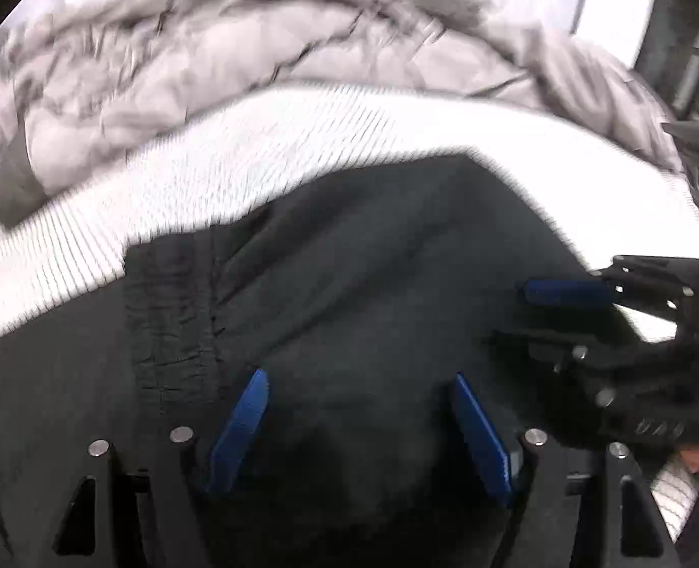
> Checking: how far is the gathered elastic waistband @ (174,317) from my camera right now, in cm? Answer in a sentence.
The z-distance from the camera to the gathered elastic waistband @ (174,317) is 13.4 cm.
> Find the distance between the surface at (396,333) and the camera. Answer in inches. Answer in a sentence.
The surface at (396,333) appears at a camera distance of 5.4 in.
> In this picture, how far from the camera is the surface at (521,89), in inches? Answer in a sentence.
The estimated depth of the surface at (521,89) from the camera is 18.4 in.
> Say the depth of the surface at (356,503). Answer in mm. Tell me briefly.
The depth of the surface at (356,503) is 94 mm.
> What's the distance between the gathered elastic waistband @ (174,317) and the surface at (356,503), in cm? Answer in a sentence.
A straight line from the gathered elastic waistband @ (174,317) to the surface at (356,503) would be 11.5 cm long.
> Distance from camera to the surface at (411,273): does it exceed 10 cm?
yes
